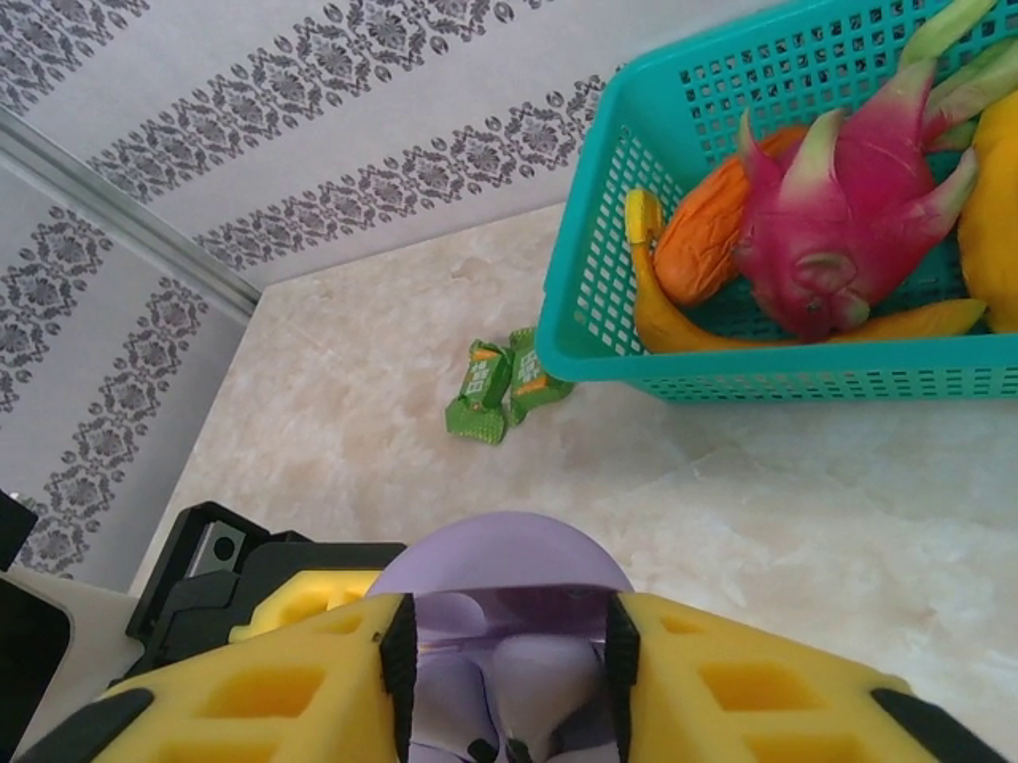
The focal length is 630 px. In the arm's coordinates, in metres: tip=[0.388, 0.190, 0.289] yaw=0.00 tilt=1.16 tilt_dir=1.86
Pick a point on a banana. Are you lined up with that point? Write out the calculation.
Banana: at (668, 325)
Spot straight below the gripper: (838, 761)
Offset right in the image: about -0.023 m
Offset up in the image: about 0.236 m
Image right, in the arm's axes = (cos(yaw), sin(yaw)) = (cos(0.00), sin(0.00)) = (1.000, 0.000)
Image up, in the arm's axes = (-sin(yaw), cos(yaw)) = (0.000, 1.000)
Move = offset right * image right + offset up * image up = -0.023 * (1.000, 0.000) + 0.236 * (0.000, 1.000) = (-0.023, 0.236) m
New position = tip + move = (0.388, 0.190) + (-0.023, 0.236) = (0.365, 0.426) m
Distance to move = sqrt((-0.023)^2 + 0.236^2) = 0.237 m
Lined up (within 0.02 m)? 0.237 >= 0.02, so no
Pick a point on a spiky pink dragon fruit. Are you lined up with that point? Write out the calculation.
Spiky pink dragon fruit: at (843, 223)
Spot straight below the gripper: (838, 761)
Offset right in the image: about 0.083 m
Offset up in the image: about 0.220 m
Image right, in the arm's axes = (cos(yaw), sin(yaw)) = (cos(0.00), sin(0.00)) = (1.000, 0.000)
Image up, in the arm's axes = (-sin(yaw), cos(yaw)) = (0.000, 1.000)
Move = offset right * image right + offset up * image up = 0.083 * (1.000, 0.000) + 0.220 * (0.000, 1.000) = (0.083, 0.220) m
New position = tip + move = (0.388, 0.190) + (0.083, 0.220) = (0.471, 0.410) m
Distance to move = sqrt(0.083^2 + 0.220^2) = 0.235 m
Lined up (within 0.02 m)? 0.235 >= 0.02, so no
